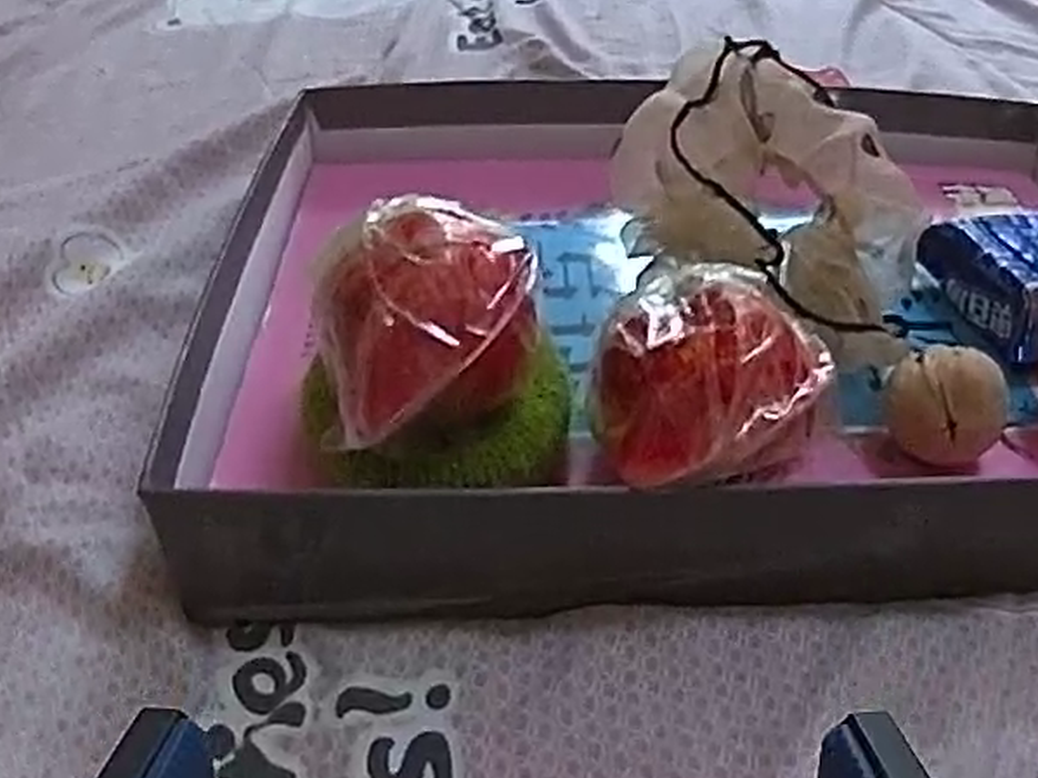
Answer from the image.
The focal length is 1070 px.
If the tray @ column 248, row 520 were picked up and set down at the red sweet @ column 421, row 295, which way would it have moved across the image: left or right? Right.
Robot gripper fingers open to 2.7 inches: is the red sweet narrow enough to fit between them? Yes.
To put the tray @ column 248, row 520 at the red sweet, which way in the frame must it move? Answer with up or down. Up.
